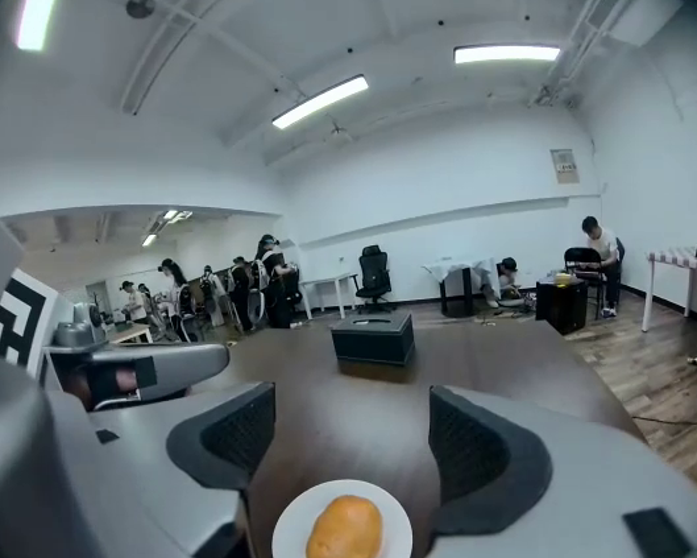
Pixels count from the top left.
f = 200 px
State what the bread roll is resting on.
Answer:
The bread roll is on a white plate.
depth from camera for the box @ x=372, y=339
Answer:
around 0.51 m
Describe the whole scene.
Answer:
A gripper with two dark-padded fingers is over a dark brown table holding a plate of food and a black box. Behind it is a white-walled room with a wooden floor, ceiling lights, chairs and small tables. Several people are standing or sitting in the background.
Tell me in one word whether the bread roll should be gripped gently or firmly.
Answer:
Gently
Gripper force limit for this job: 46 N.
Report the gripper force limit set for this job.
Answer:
46 N
